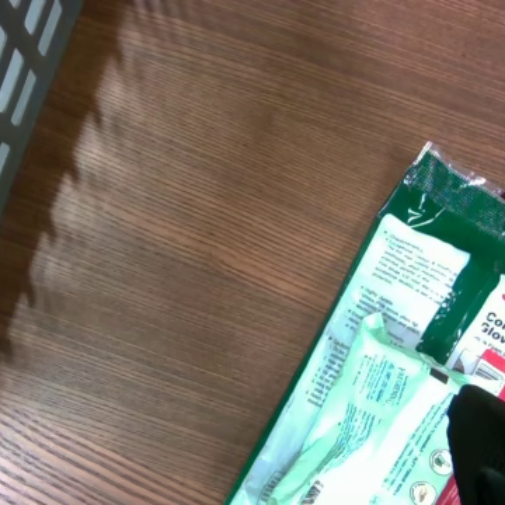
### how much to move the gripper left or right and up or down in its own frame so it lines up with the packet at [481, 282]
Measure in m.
Right: 0.150m, then down: 0.053m.

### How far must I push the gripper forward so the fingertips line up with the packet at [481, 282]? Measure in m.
0.149m.

